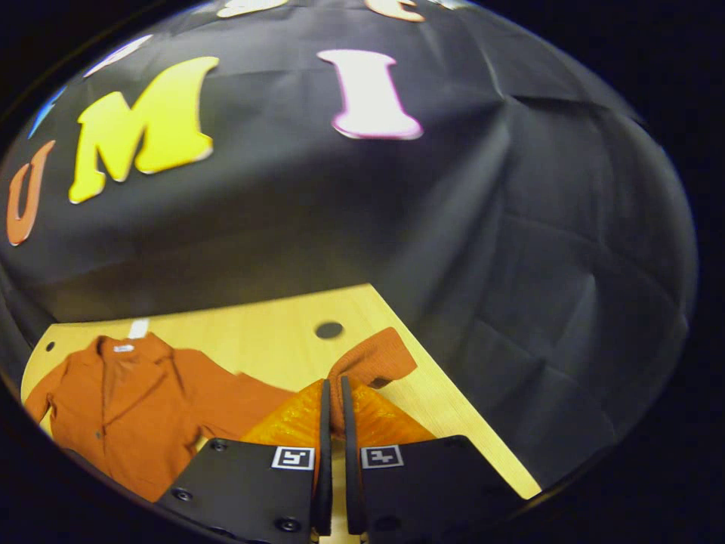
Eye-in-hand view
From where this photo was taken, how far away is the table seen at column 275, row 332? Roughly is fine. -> The picture puts the table seen at column 275, row 332 at a depth of 42 centimetres.
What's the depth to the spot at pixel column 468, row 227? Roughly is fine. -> The depth of the spot at pixel column 468, row 227 is 57 centimetres.
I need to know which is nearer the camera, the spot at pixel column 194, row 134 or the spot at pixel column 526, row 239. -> Checking the spot at pixel column 194, row 134 against the spot at pixel column 526, row 239, the one with less depth is the spot at pixel column 194, row 134.
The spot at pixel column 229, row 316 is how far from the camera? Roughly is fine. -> The spot at pixel column 229, row 316 has a depth from the camera of 47 centimetres.
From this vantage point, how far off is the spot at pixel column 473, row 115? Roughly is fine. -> The spot at pixel column 473, row 115 is at a depth of 42 centimetres.
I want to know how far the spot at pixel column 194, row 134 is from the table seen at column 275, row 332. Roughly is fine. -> Taking depth into account, the spot at pixel column 194, row 134 and the table seen at column 275, row 332 are 45 centimetres apart.
